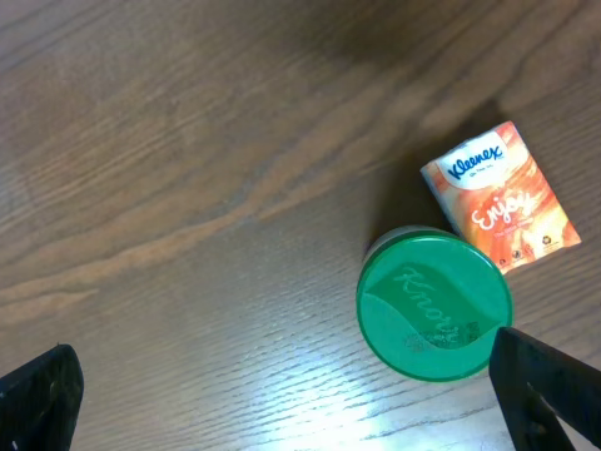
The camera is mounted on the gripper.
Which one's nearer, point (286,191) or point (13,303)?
point (286,191)
